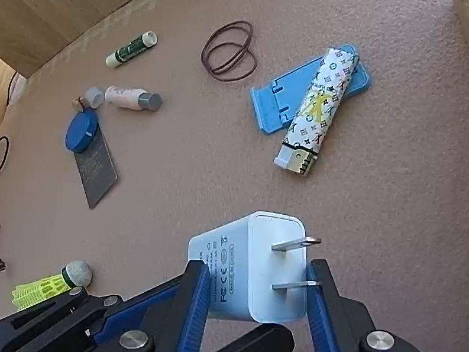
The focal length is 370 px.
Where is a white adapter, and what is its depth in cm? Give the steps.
Pixel: (254, 270)
Endpoints: (243, 321), (254, 212)
Apparent size = sqrt((254 - 243)**2 + (321 - 212)**2) = 110 px
Actual size ~ 3.5 cm
Depth = focal length * actual size / apparent size = 370 * 3.5 / 110 = 11.8 cm
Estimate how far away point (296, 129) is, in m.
0.217
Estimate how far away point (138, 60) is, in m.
0.363
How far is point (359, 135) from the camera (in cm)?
20.8
